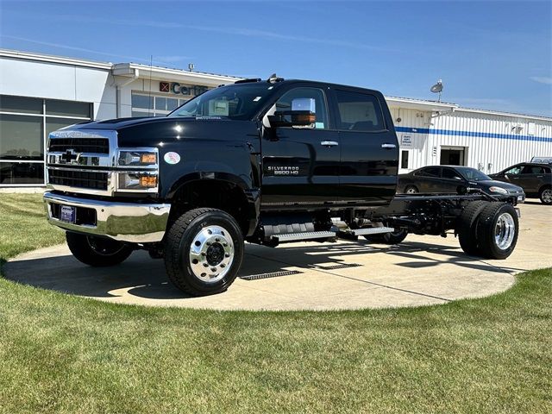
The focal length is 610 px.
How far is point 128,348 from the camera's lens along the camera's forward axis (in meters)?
4.25

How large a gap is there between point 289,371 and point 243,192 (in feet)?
8.92

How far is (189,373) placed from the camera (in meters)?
3.87

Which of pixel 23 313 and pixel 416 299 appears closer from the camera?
pixel 23 313

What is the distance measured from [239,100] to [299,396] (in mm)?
4188

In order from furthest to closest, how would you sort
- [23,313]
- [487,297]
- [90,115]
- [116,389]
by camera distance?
[90,115] → [487,297] → [23,313] → [116,389]

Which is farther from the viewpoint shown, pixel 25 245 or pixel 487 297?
pixel 25 245

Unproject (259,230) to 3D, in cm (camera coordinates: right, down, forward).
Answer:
(-19, 27, 682)

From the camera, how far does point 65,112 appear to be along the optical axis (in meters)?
21.0

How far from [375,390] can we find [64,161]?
4121 mm

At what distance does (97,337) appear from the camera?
4.46m

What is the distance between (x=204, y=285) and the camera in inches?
237

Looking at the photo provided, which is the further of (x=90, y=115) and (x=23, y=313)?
(x=90, y=115)

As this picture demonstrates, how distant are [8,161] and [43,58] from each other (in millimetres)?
3581

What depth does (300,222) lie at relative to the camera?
718cm

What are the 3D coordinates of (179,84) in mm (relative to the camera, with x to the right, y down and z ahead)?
(-3612, -4616, 22797)

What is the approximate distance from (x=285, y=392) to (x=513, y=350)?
1.93 m

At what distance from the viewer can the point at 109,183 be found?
223 inches

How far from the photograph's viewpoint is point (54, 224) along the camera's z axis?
6.53m

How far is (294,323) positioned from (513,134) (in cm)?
3554

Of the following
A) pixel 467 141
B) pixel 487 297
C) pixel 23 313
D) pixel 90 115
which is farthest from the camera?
pixel 467 141

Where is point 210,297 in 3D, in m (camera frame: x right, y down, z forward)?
(-0.66, 0.91, 6.09)

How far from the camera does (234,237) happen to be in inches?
245
